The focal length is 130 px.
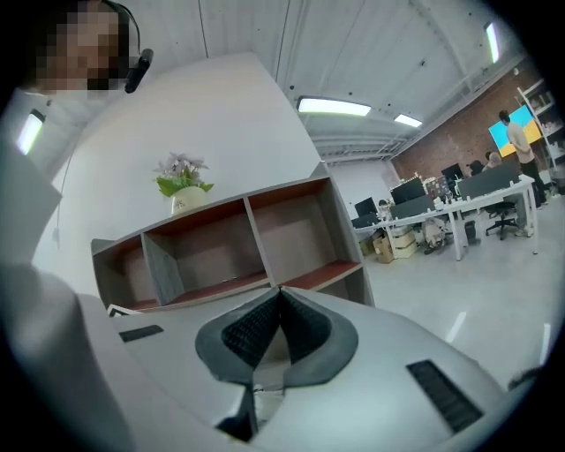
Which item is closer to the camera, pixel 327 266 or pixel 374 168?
pixel 327 266

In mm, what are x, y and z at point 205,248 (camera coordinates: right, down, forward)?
(-259, 84, 408)

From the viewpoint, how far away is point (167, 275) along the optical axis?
0.31 metres

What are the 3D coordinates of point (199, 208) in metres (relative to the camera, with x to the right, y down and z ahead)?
(-0.206, -0.037, 0.302)

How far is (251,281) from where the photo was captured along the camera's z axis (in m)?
0.31

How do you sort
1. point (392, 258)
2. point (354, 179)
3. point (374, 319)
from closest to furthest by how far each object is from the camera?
1. point (374, 319)
2. point (392, 258)
3. point (354, 179)

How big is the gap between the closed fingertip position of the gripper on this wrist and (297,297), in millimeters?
26

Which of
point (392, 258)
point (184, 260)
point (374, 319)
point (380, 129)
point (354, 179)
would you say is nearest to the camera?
point (374, 319)

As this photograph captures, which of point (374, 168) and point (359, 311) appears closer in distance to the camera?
point (359, 311)

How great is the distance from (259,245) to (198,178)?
0.932 ft

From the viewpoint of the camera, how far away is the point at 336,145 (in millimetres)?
2892

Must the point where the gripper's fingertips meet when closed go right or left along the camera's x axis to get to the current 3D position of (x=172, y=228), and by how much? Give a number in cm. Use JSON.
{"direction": "left", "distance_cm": 31.6}

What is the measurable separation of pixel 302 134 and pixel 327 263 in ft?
1.88

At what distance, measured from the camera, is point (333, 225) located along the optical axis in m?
0.43

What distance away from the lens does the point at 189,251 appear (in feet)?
1.30

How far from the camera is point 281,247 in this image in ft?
1.46

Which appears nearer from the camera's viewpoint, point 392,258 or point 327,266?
point 327,266

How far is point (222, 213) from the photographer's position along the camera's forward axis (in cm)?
37.3

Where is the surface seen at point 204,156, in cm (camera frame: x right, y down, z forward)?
(-31.3, -26.9, 45.8)

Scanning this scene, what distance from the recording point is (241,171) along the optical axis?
18.54 inches

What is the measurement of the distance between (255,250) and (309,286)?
20.7cm

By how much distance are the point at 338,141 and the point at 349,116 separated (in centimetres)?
67.5

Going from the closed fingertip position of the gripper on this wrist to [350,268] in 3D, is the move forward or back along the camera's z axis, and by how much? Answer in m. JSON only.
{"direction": "forward", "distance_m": 0.231}

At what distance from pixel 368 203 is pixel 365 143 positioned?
167.5cm

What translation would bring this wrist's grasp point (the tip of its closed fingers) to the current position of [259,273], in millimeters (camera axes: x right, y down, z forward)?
(-60, 96, 275)

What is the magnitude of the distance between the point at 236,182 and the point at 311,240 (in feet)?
1.13

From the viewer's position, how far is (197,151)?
45.7 cm
